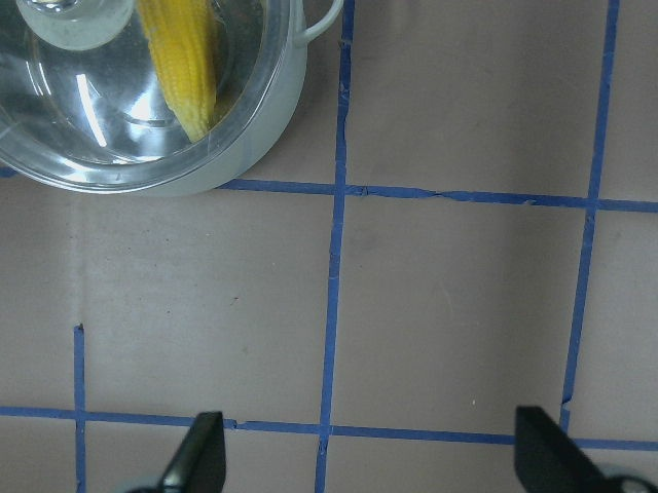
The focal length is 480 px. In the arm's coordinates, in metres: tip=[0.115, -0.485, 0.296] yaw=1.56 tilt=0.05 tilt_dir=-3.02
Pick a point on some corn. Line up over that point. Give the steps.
Corn: pixel (179, 28)
Going straight down, the gripper lands at: (347, 287)
Error right in the picture ≈ -0.117 m
Error up in the picture ≈ 0.207 m
Picture right, in the arm's axes = (cos(yaw), sin(yaw)) = (cos(1.56), sin(1.56)) = (0.011, 1.000)
Picture up, in the arm's axes = (-sin(yaw), cos(yaw)) = (-1.000, 0.011)
Move = error right · picture right + error up · picture up = -0.117 · (0.011, 1.000) + 0.207 · (-1.000, 0.011) = (-0.208, -0.115) m
New position = tip + move = (0.115, -0.485) + (-0.208, -0.115) = (-0.093, -0.600) m
Length of the move = √((-0.208)² + (-0.115)²) = 0.238 m
Lined up before moving (within 0.02 m)? 0.238 ≥ 0.02, so no
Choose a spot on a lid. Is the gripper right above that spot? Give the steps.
Lid: pixel (126, 92)
Going straight down, the gripper lands at: (347, 287)
Error right in the picture ≈ -0.182 m
Error up in the picture ≈ 0.178 m
Picture right, in the arm's axes = (cos(yaw), sin(yaw)) = (cos(1.56), sin(1.56)) = (0.011, 1.000)
Picture up, in the arm's axes = (-sin(yaw), cos(yaw)) = (-1.000, 0.011)
Move = error right · picture right + error up · picture up = -0.182 · (0.011, 1.000) + 0.178 · (-1.000, 0.011) = (-0.180, -0.180) m
New position = tip + move = (0.115, -0.485) + (-0.180, -0.180) = (-0.065, -0.665) m
Length of the move = √((-0.180)² + (-0.180)²) = 0.255 m
Lined up (within 0.02 m)? 0.255 ≥ 0.02, so no
